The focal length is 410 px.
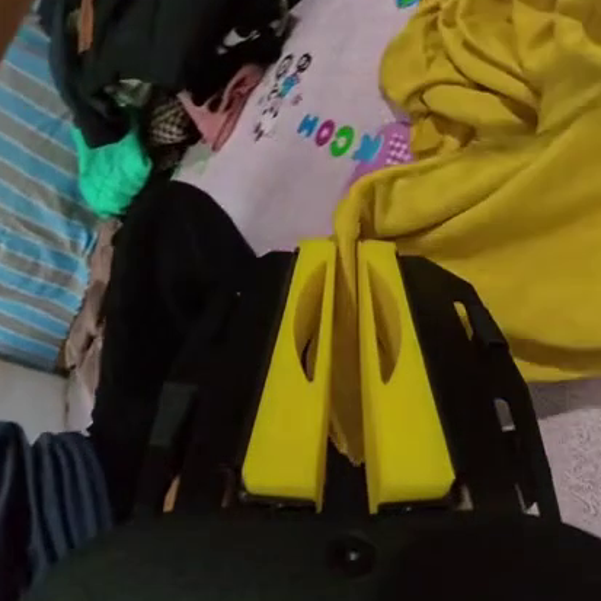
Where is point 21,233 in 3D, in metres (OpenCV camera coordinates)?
(-1.062, -0.210, 1.346)

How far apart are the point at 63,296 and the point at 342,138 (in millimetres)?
1510

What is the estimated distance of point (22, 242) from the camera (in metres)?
1.364

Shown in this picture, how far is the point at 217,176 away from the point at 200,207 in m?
0.314

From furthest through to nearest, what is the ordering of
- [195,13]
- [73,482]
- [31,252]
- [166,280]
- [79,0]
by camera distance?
[31,252], [79,0], [195,13], [166,280], [73,482]

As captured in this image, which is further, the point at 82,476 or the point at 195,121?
the point at 195,121

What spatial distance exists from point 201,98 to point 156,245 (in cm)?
45.3

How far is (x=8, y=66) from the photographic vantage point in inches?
41.31

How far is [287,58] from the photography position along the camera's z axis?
692mm

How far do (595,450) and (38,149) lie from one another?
162.6 cm

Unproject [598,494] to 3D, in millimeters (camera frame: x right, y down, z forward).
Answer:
(173, 125, 193)

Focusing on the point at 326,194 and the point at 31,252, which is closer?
the point at 326,194

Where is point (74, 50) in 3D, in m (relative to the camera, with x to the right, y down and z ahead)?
(-0.577, -0.580, 0.802)

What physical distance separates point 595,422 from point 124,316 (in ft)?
1.593

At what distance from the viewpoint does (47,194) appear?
1.315m

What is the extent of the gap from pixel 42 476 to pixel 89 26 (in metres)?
0.892

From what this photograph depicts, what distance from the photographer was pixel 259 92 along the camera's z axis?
2.462 feet

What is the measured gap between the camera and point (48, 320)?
1605mm

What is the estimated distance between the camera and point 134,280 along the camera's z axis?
0.486 m

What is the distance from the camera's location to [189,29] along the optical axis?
2.042ft

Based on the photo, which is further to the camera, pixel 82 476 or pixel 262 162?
pixel 262 162

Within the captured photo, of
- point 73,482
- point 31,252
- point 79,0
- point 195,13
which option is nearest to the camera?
point 73,482

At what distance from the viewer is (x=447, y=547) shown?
0.161ft
